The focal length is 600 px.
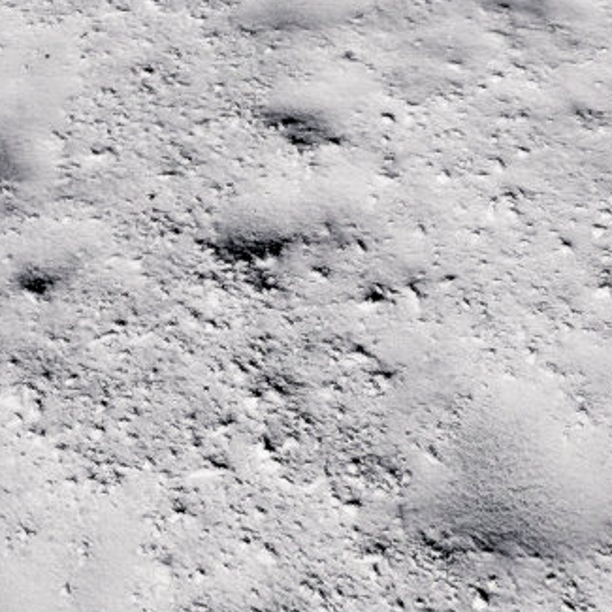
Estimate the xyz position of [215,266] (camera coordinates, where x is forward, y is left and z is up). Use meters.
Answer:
(3.86, 0.55, 0.22)

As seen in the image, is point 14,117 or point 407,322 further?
point 14,117

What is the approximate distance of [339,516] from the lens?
9.34 ft

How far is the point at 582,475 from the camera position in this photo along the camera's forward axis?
280 centimetres

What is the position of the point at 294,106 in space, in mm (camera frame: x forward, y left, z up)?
(4569, 64, 1379)

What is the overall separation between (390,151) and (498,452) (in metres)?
2.19

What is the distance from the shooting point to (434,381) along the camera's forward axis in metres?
3.20

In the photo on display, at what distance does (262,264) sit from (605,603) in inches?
103

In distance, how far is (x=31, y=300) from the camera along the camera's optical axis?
3.90m

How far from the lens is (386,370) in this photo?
10.8ft

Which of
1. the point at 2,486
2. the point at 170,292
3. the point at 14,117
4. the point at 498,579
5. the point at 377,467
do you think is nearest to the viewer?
the point at 498,579

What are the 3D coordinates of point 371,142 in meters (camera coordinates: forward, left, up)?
(4.27, -0.46, 1.07)

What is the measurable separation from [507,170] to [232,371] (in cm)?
217

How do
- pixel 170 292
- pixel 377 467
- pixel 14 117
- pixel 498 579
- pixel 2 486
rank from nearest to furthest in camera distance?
1. pixel 498 579
2. pixel 377 467
3. pixel 2 486
4. pixel 170 292
5. pixel 14 117

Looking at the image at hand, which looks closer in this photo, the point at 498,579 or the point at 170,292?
the point at 498,579

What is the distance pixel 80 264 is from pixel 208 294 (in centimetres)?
91

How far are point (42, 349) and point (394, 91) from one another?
2943 millimetres

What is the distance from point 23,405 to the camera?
136 inches

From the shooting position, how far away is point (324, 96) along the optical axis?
458 centimetres

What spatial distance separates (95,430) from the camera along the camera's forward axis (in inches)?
130

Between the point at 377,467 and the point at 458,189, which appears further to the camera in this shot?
the point at 458,189

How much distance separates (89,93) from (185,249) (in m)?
1.82

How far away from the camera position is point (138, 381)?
3.46m
